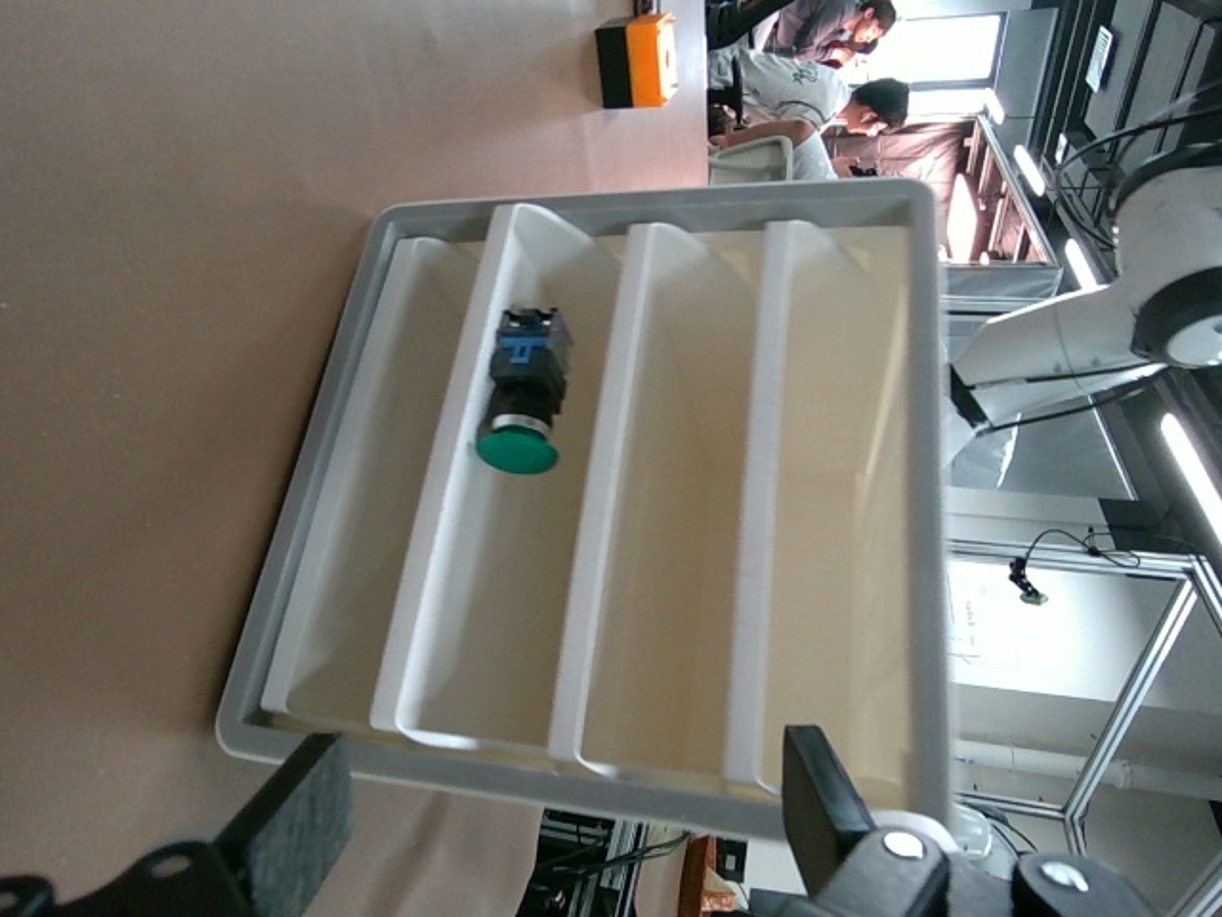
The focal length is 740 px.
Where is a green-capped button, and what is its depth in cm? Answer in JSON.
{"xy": [520, 390], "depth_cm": 35.4}
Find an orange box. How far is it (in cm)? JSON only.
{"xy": [636, 60], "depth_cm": 72.6}
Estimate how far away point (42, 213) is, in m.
0.232
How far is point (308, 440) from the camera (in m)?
0.354
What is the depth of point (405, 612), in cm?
29.7
